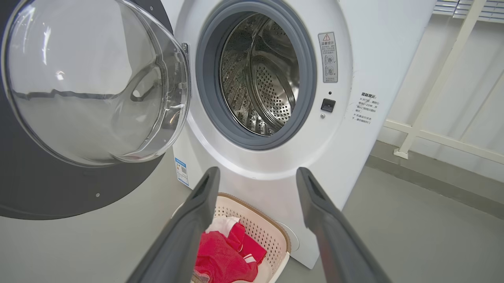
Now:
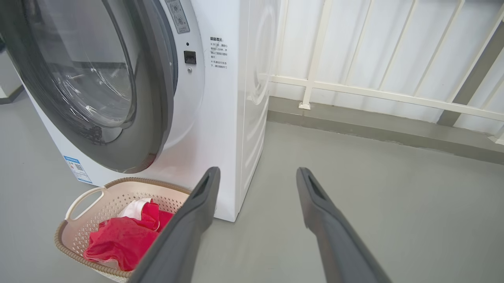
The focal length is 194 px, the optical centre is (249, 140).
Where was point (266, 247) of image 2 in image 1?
out of view
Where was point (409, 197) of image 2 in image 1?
out of view
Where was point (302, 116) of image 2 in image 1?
[397, 165]
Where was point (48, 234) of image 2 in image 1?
[146, 221]
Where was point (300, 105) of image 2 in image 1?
[396, 152]
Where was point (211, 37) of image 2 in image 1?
[363, 93]
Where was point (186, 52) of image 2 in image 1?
[325, 100]
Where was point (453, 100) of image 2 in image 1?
out of view
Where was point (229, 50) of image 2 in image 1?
[379, 108]
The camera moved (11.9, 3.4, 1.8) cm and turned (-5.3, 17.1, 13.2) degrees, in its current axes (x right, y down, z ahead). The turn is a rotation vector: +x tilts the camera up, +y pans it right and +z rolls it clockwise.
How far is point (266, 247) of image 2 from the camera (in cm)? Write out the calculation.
Match in image 1: out of view, so can't triangulate
Depth ≈ 52.4 cm
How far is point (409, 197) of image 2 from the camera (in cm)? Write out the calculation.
Match in image 1: out of view, so can't triangulate
Depth ≈ 71.4 cm
